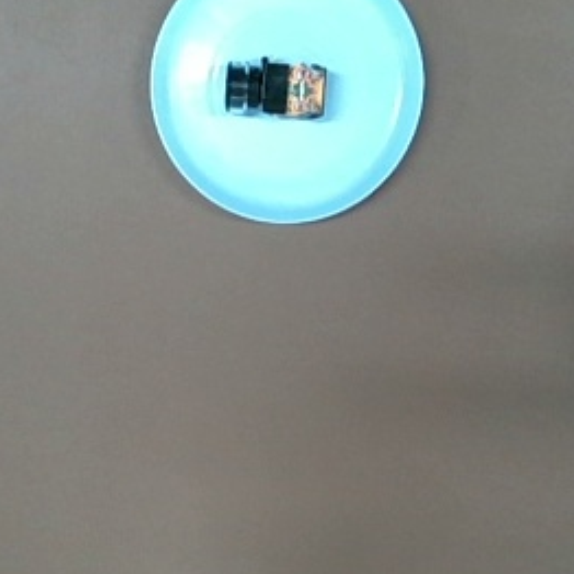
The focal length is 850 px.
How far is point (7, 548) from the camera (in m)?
0.668
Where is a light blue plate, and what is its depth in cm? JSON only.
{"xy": [290, 3], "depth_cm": 57.4}
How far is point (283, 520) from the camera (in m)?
0.655
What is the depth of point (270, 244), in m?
0.615
